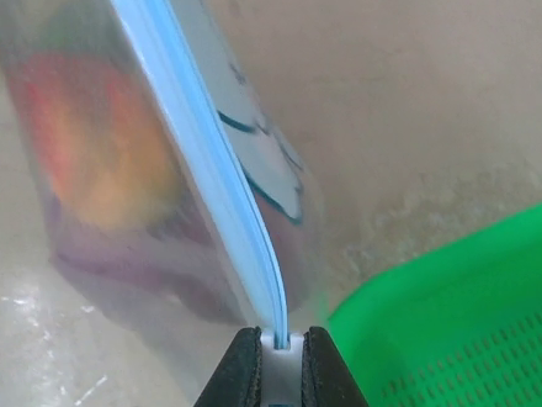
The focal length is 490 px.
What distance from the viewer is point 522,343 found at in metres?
0.31

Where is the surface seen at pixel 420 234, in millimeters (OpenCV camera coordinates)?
(104, 22, 336)

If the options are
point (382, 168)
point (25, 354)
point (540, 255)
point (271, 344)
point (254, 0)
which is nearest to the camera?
point (271, 344)

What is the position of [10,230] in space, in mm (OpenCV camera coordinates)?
(-182, 18, 340)

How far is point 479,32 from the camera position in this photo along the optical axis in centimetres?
40.0

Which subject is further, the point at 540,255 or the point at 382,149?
the point at 382,149

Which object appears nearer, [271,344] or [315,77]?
[271,344]

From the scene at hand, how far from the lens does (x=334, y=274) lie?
1.069ft

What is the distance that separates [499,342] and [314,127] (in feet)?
0.63

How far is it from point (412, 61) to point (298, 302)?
0.710 ft

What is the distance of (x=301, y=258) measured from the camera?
328 millimetres

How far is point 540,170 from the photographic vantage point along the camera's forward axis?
0.35 meters

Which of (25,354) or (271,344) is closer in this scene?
(271,344)

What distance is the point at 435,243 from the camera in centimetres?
33.3

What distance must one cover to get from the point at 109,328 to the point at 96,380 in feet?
0.10

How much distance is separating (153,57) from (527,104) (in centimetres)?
35.8

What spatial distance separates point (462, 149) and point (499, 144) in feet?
0.10

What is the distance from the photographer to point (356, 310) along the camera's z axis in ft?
0.73

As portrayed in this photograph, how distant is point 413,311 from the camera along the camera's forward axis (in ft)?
0.83

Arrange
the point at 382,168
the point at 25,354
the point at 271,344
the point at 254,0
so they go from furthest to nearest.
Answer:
the point at 254,0 > the point at 382,168 > the point at 25,354 > the point at 271,344

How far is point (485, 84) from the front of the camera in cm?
38.0

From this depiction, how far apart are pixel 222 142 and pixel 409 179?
0.27m

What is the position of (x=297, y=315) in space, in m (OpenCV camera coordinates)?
(0.017, 0.072, 0.316)
